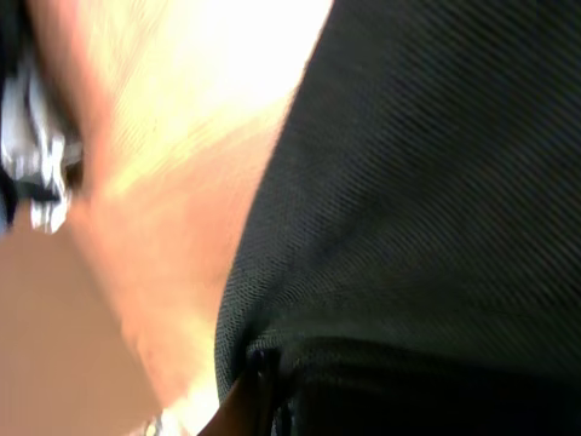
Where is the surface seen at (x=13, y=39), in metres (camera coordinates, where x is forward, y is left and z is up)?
(0.293, 0.205, 0.132)

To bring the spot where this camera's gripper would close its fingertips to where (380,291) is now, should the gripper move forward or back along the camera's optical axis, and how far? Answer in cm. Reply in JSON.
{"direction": "forward", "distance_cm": 2.4}

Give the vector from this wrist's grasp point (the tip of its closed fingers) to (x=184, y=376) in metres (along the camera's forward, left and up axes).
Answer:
(0.388, 0.131, -0.159)

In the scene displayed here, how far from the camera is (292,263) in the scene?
0.12 metres

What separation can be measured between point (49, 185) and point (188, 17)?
0.950 feet

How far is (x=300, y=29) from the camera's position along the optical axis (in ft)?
0.37

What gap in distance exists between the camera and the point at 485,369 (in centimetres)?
10.7

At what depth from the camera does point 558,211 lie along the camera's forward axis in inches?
3.30

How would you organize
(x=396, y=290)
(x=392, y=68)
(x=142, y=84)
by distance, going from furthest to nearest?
1. (x=142, y=84)
2. (x=396, y=290)
3. (x=392, y=68)

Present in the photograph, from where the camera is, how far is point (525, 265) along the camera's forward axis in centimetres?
9.3

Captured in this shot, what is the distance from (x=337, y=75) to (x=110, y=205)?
331 mm

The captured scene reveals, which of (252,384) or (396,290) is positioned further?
(396,290)

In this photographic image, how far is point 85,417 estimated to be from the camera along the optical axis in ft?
2.29

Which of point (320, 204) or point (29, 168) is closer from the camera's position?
point (320, 204)

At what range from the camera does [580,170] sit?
0.08m

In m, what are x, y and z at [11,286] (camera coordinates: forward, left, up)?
(0.657, 0.462, -0.113)

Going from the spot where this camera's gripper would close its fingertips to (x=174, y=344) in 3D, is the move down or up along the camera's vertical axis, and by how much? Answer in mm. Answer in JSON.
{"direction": "down", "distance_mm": 108}

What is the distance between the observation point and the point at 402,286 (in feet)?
0.38

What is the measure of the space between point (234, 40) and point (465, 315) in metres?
0.12

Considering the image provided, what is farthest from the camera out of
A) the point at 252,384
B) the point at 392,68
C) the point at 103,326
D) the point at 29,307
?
the point at 103,326

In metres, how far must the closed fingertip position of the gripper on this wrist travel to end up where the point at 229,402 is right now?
0.03

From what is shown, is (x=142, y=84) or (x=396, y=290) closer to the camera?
(x=396, y=290)

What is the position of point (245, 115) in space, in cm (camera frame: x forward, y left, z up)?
(15.3, 1.7, 4.0)

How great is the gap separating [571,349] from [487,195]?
0.04 m

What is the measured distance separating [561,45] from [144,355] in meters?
0.73

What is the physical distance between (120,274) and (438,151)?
48.8 cm

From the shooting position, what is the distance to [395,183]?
105 millimetres
